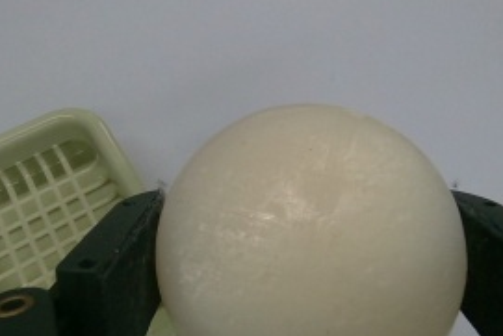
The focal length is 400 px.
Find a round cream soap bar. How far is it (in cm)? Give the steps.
Pixel: (310, 244)
Edge pixels: (158, 258), (464, 258)
Apparent size = 464 - 158 = 306 px
True size: about 6.0 cm
Depth = focal length * true size / apparent size = 400 * 6.0 / 306 = 7.8 cm
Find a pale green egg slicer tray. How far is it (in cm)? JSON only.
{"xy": [6, 203], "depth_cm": 18.0}
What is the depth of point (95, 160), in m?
0.19
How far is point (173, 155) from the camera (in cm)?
21.3
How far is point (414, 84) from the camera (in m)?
0.24
